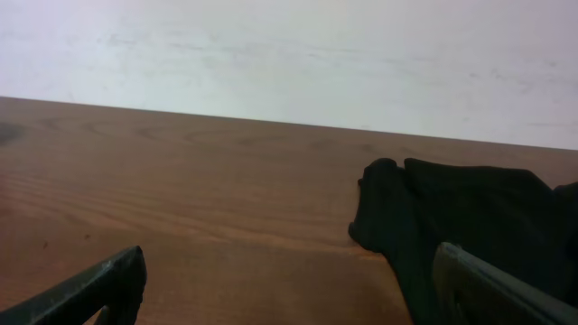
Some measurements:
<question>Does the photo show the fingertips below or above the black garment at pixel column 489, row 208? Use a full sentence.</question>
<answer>The fingertips appear below the black garment at pixel column 489, row 208 in the photo.</answer>
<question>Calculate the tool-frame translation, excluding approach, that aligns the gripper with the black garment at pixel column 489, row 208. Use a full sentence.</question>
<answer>The in-plane displacement from the gripper axis to the black garment at pixel column 489, row 208 amounts to 26.4 cm right and 14.3 cm down.</answer>
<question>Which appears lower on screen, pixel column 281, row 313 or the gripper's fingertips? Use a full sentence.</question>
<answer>In the photo, pixel column 281, row 313 appears lower than the gripper's fingertips.</answer>
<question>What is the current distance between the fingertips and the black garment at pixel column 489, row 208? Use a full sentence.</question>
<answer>The black garment at pixel column 489, row 208 is located 39.1 cm from the end effector's fingertips.</answer>
